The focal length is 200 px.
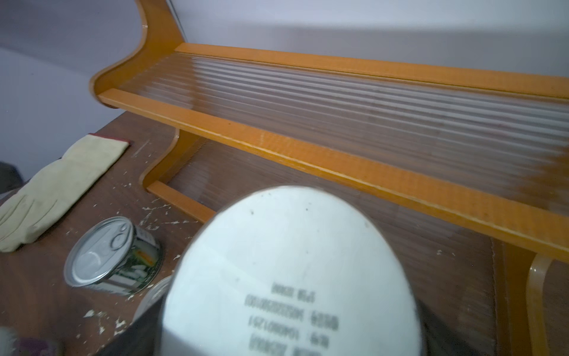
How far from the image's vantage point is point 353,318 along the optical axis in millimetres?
59

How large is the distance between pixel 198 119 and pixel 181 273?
0.15m

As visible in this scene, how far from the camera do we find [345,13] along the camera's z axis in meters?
0.38

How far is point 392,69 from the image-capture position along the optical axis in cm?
19.4

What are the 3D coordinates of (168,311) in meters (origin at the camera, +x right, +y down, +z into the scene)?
(-0.037, 0.040, 0.062)

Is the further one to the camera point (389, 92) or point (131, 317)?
point (131, 317)

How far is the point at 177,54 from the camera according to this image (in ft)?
1.00

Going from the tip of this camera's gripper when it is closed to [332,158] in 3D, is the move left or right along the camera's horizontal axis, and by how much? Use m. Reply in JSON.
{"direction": "right", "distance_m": 0.032}

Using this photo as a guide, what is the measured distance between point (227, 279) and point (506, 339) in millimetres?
264

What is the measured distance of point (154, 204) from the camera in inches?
13.29

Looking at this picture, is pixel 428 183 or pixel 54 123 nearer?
pixel 428 183

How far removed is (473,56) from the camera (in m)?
0.33

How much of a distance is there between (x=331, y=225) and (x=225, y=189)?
287mm

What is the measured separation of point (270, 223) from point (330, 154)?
8.3 centimetres

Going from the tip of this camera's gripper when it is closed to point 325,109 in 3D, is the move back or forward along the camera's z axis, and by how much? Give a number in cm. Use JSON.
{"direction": "forward", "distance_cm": 8.6}

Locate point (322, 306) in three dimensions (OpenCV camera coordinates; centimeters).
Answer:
(1.1, 3.8, 6.1)

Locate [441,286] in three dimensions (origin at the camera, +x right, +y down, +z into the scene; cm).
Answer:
(16.5, 11.3, 21.2)

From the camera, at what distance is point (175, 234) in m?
0.30

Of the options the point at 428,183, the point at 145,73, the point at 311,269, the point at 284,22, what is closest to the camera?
the point at 311,269

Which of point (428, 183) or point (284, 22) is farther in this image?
point (284, 22)

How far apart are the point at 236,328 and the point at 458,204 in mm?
120

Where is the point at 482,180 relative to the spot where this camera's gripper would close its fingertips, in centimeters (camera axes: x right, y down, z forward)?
(11.7, -4.6, 2.4)

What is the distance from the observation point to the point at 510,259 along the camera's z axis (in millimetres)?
199

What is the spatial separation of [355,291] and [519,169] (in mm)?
138

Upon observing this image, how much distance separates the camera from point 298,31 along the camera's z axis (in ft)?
1.47

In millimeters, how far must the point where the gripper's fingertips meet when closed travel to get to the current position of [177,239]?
258

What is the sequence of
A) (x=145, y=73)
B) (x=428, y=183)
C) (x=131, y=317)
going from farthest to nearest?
(x=145, y=73) → (x=131, y=317) → (x=428, y=183)
